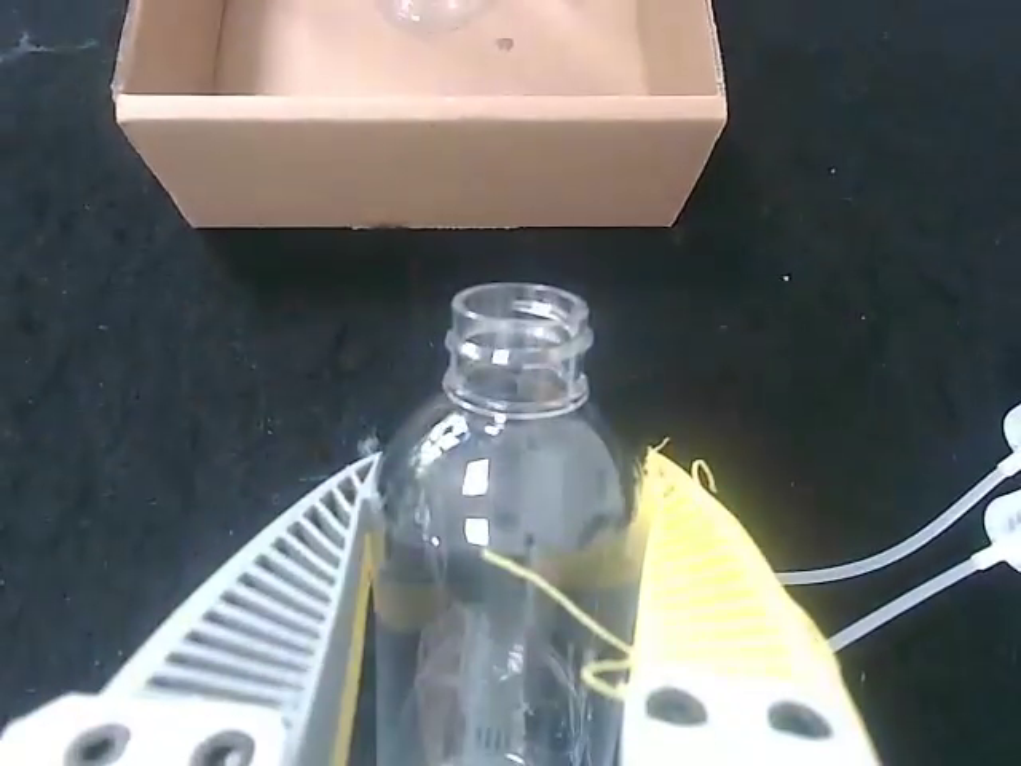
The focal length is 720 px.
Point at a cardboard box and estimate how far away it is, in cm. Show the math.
Position in the image: (418, 157)
Opposite edges: (115, 114), (726, 114)
Apparent size = 726 - 115 = 611 px
True size: about 15.8 cm
Depth = focal length * true size / apparent size = 720 * 15.8 / 611 = 18.6 cm
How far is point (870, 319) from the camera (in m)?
0.238
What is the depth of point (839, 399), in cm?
22.7
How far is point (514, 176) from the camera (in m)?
0.215
